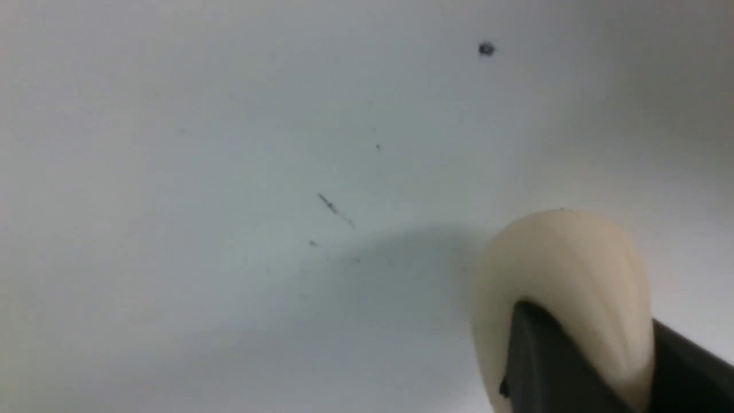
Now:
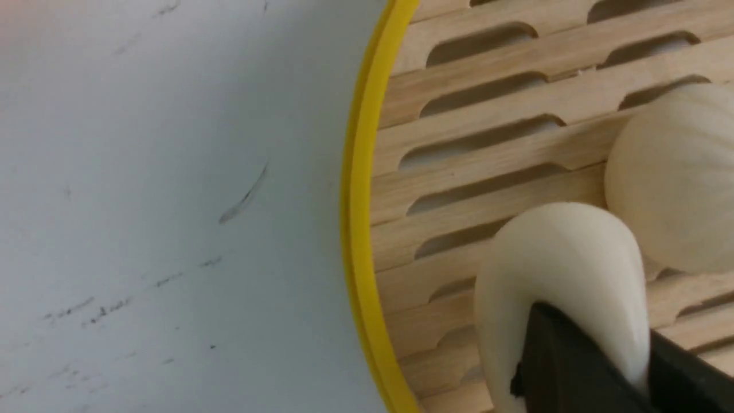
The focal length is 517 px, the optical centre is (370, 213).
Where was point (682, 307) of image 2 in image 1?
out of view
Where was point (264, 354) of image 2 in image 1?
out of view
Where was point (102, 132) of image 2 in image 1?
out of view
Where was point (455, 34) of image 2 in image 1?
out of view
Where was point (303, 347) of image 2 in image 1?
out of view
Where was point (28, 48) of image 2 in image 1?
out of view
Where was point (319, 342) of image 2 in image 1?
out of view
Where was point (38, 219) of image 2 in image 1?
out of view
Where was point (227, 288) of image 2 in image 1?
out of view
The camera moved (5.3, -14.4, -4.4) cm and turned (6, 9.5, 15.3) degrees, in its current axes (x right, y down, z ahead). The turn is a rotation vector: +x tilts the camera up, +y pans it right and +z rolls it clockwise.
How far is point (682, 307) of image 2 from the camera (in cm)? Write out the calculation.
In image 1: out of view, so can't triangulate
Estimated depth: about 17.1 cm
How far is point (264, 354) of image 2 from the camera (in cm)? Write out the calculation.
In image 1: out of view, so can't triangulate
Estimated depth: about 19.2 cm
